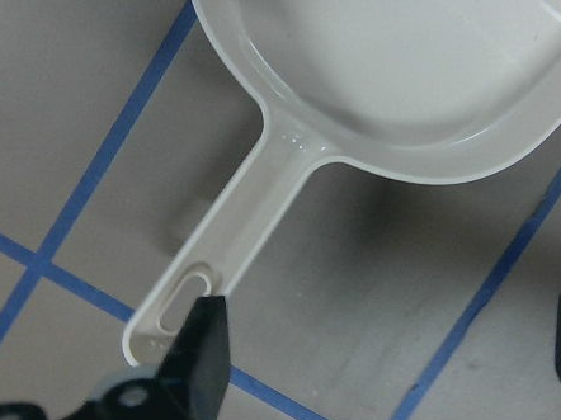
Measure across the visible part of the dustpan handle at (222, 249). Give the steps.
True size ~ 3.2 cm
Opposite edges: (196, 229), (247, 267)
Size in the image = sqrt((247 - 196)**2 + (267 - 229)**2) = 64 px
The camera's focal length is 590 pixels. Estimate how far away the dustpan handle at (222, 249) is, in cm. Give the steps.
Depth = focal length * true size / size in the image = 590 * 3.2 / 64 = 29.5 cm
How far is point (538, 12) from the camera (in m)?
0.345
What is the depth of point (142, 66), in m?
0.334
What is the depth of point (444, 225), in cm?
35.8
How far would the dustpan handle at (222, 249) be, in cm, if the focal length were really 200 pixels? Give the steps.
Depth = focal length * true size / size in the image = 200 * 3.2 / 64 = 10.0 cm
